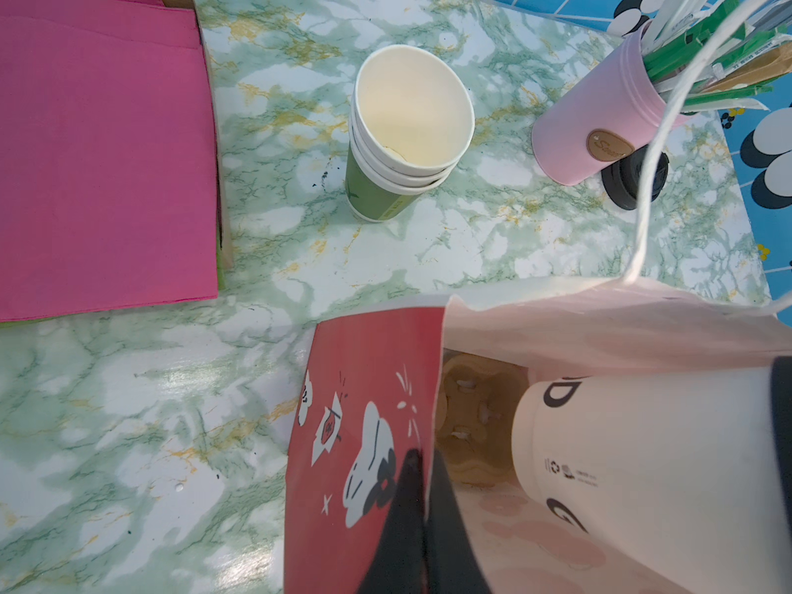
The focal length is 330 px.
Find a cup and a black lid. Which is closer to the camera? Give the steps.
Cup: at (603, 120), depth ~ 37.0 cm
Black lid: at (619, 176), depth ~ 48.0 cm
Compare the depths: 37.0 < 48.0
Answer: cup
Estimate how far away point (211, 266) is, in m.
0.239
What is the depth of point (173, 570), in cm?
25.1
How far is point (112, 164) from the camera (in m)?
0.239
